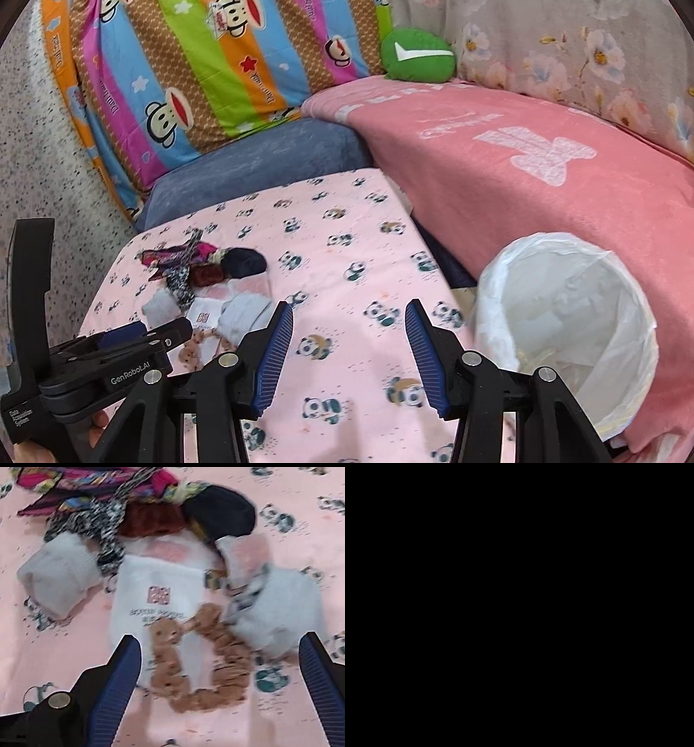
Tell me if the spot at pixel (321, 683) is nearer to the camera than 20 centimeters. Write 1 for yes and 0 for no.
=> 1
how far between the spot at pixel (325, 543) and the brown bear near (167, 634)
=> Approximately 17.6 centimeters
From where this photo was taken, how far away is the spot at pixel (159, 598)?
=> Approximately 23.3 centimeters
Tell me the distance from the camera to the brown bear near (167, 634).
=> Approximately 20.0 centimeters
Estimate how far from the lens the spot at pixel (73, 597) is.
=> Approximately 21.6 centimeters
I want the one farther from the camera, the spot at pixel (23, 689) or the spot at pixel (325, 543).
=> The spot at pixel (325, 543)
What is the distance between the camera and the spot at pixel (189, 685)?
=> Approximately 18.8 centimeters
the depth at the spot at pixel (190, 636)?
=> Approximately 21.4 centimeters
